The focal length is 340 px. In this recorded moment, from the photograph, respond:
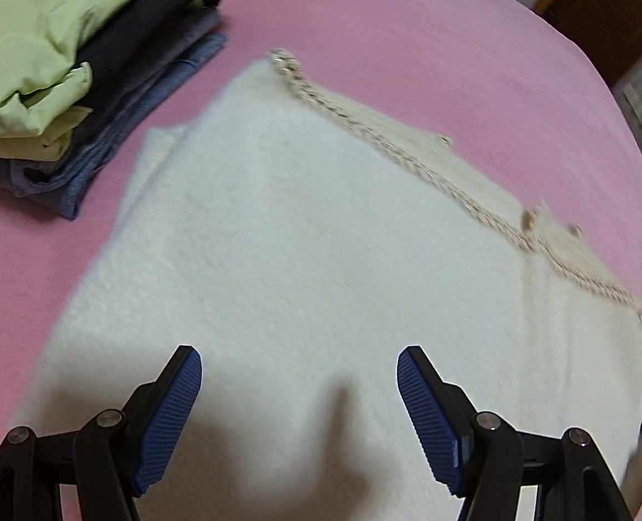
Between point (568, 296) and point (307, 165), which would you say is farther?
point (568, 296)

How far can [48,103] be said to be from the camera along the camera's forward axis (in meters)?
0.115

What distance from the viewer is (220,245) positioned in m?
0.183

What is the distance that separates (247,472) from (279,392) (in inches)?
1.83

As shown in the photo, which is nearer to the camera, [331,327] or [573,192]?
[331,327]

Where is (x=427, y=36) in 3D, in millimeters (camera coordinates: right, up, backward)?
(157, 318, -392)

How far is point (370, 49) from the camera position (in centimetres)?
32.9

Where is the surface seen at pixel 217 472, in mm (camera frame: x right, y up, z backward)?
(-50, -107, -141)

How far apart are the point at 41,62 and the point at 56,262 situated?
12.1cm

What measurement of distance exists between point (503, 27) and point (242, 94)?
702 millimetres

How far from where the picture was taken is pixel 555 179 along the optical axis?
1.118 feet

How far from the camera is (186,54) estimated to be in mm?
234

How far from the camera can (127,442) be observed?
0.060 meters

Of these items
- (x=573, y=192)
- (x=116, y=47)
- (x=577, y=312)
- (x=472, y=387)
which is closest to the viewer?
(x=116, y=47)

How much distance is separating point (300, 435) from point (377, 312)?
0.081 m

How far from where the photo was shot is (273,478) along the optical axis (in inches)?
5.82

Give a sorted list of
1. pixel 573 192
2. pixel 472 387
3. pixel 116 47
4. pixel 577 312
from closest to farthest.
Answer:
pixel 116 47 → pixel 472 387 → pixel 577 312 → pixel 573 192

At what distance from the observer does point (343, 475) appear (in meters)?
0.158

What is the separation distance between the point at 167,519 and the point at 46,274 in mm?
158

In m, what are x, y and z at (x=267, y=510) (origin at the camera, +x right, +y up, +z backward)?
(-0.025, -0.130, -0.140)

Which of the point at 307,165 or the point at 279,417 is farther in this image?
the point at 307,165

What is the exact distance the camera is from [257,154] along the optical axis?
0.681 feet

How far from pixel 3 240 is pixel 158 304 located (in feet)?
0.434
